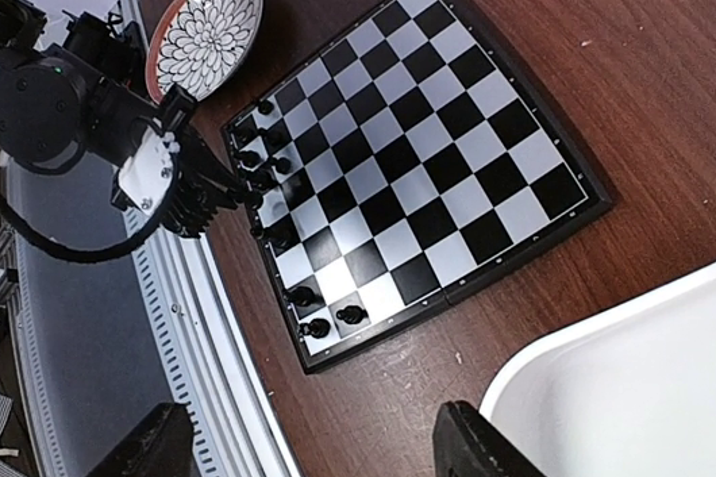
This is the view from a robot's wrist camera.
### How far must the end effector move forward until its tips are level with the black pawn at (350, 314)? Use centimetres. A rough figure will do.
approx. 22 cm

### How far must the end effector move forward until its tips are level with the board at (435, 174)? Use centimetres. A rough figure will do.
approx. 26 cm

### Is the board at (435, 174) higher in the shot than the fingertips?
yes

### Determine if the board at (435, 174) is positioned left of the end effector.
no

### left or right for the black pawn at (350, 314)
right

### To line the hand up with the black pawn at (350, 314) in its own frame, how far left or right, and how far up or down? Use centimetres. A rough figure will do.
right by 3 cm, down by 15 cm

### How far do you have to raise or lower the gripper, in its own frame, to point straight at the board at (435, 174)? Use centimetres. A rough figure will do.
down by 5 cm

